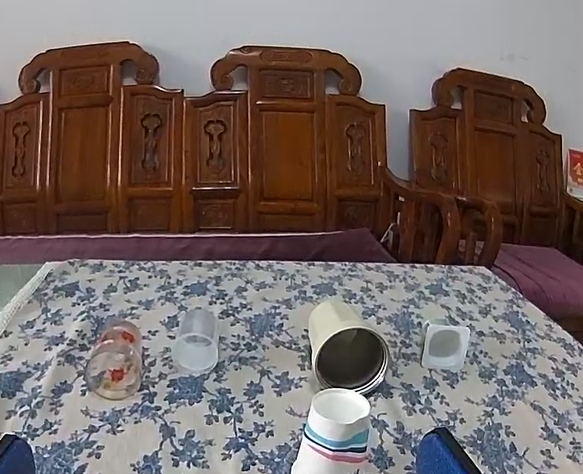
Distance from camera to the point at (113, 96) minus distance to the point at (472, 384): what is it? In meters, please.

The point at (113, 96) is 1.0 metres farther back.

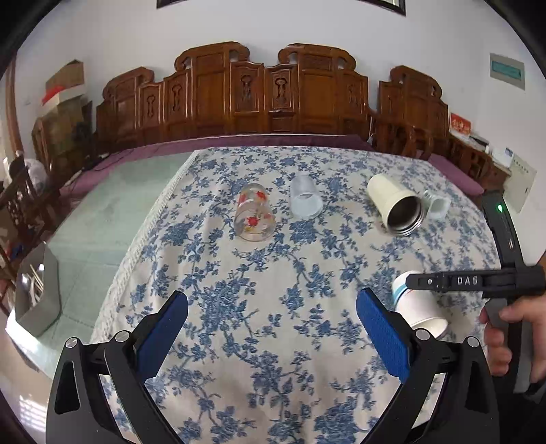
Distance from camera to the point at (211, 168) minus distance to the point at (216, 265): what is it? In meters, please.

The point at (211, 168) is 0.3 metres farther back.

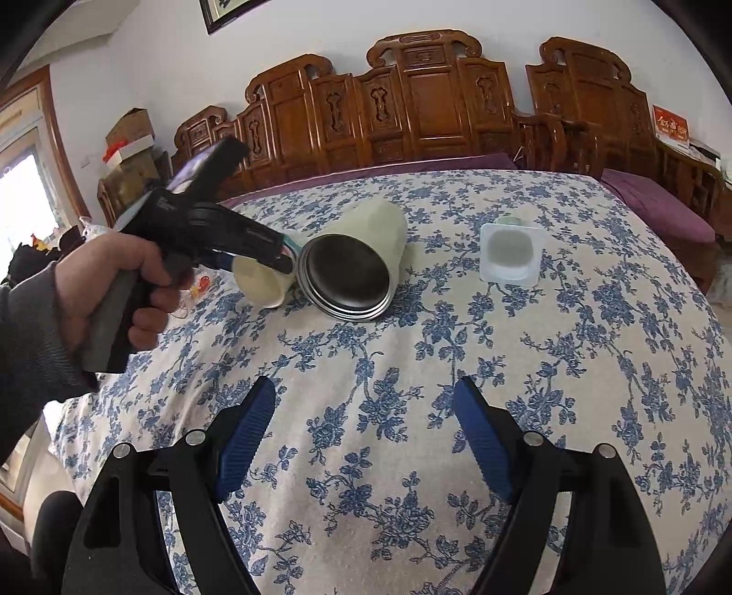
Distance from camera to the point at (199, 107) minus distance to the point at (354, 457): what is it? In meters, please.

The point at (199, 107) is 1.1 metres farther back.

